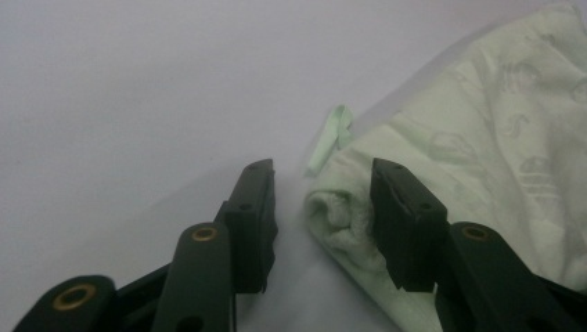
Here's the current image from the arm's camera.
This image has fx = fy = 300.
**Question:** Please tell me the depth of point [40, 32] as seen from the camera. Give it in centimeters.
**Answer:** 12.2 cm

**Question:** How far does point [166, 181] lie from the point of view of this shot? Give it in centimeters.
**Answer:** 10.5 cm

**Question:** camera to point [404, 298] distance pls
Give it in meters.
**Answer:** 0.084 m

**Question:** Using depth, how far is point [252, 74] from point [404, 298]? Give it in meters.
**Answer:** 0.107 m

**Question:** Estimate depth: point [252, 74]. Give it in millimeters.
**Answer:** 136 mm

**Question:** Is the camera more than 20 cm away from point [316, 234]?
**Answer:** nope

